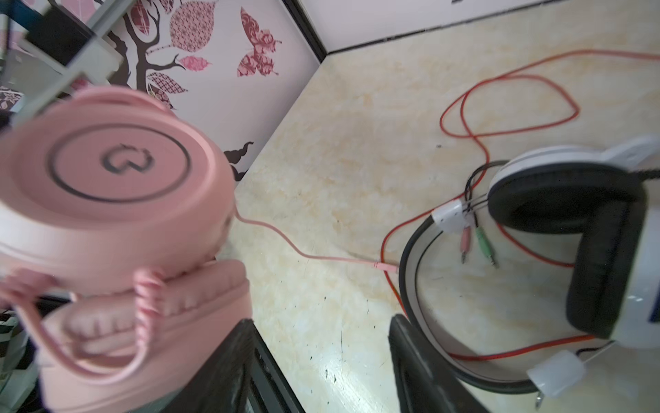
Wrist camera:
Seen in this image, does the gripper lie right or left of the white-and-black headset at 562,190?
=> left
Right or left — which way should the gripper go to line up with the pink headphones at 118,181?
=> left
would the pink headphones at 118,181 travel farther from the camera or closer to it on its way to the white-and-black headset at 562,190?
=> farther
To increase the distance from the pink headphones at 118,181, which vertical direction in the image should the gripper take?
=> down
